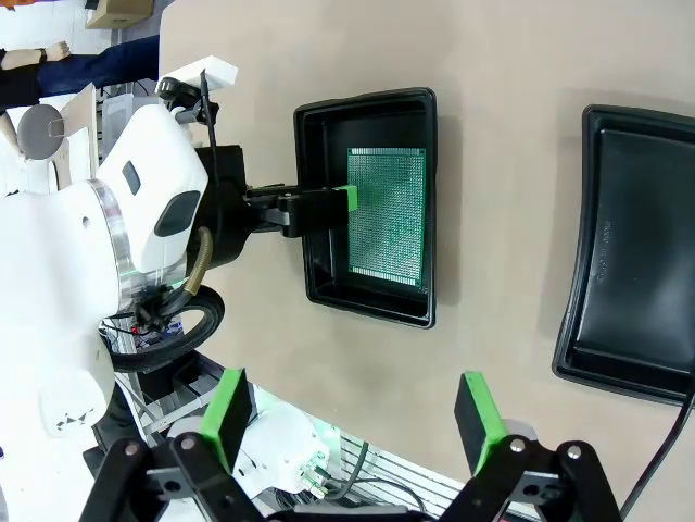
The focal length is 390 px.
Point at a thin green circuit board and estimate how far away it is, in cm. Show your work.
Position in the image: (387, 223)
Endpoints: (386, 148), (386, 280)
Size in the image = 280 - 148 = 132 px
True size ≈ 11.9 cm
Depth = focal length × true size / size in the image = 390 × 11.9 / 132 = 35.2 cm
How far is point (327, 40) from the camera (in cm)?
32.8
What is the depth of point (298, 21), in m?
0.34
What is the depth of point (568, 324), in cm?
23.7
